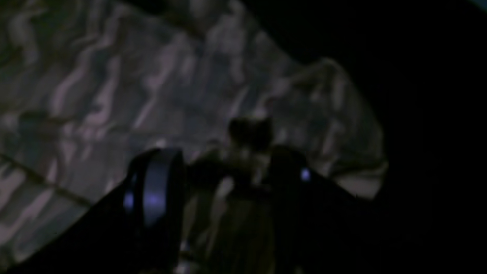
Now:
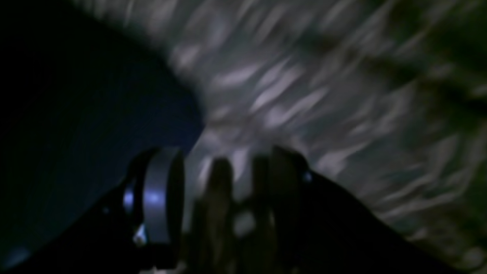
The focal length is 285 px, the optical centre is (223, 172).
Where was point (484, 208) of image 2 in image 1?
[236, 258]
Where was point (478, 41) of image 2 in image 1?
[201, 99]
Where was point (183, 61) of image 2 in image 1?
out of view
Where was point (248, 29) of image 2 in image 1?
out of view
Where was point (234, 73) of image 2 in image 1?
out of view
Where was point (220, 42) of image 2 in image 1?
out of view
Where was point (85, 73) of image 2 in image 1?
out of view
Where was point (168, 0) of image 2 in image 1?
out of view
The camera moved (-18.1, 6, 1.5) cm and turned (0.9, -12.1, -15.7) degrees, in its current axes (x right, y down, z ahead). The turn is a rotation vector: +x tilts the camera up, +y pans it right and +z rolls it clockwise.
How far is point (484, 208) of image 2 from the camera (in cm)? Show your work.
Match in image 1: (236, 258)
Lens distortion: small
Corrected for the turn = (236, 258) rotated by (-0.9, 12.1, 15.7) degrees = (272, 274)
Parallax in x = 272 - 484 = -212 px
Pixels from centre = 272 - 223 = 49 px
Depth = (focal length · move right - pixels from centre · move ahead) / parallax = (285 · (-18.1) - 49 · 1.5) / (-212) = (-5158.5 - 73.5) / (-212) = -5232 / (-212) = 24.7 cm
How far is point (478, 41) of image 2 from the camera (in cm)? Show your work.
Match in image 1: (201, 99)
Lens distortion: small
Corrected for the turn = (201, 99) rotated by (-0.9, 12.1, 15.7) degrees = (281, 108)
Parallax in x = 281 - 478 = -197 px
Pixels from centre = 281 - 223 = 58 px
Depth = (focal length · move right - pixels from centre · move ahead) / parallax = (285 · (-18.1) - 58 · 1.5) / (-197) = (-5158.5 - 87) / (-197) = -5245.5 / (-197) = 26.6 cm
